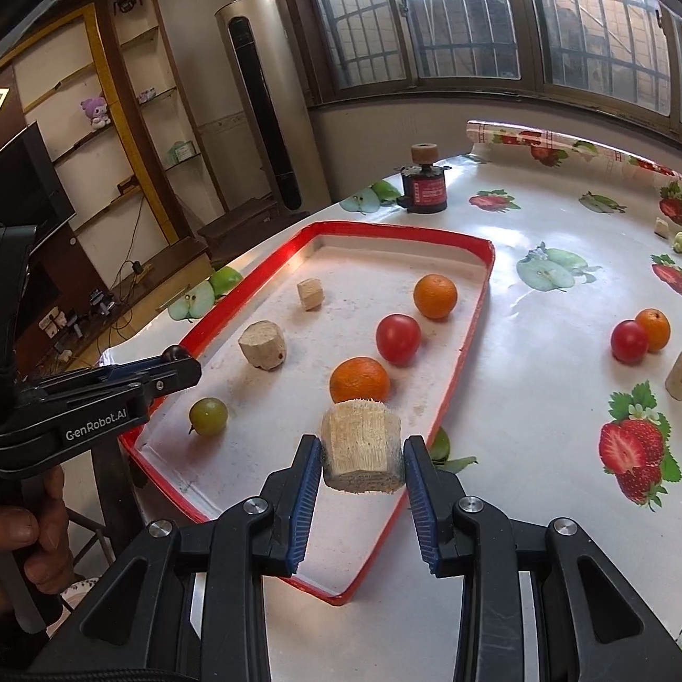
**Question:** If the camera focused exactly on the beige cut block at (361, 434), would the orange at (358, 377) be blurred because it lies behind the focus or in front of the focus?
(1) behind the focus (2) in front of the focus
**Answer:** 1

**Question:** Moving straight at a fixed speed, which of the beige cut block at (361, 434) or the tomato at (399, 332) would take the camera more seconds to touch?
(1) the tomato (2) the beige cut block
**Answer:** 1

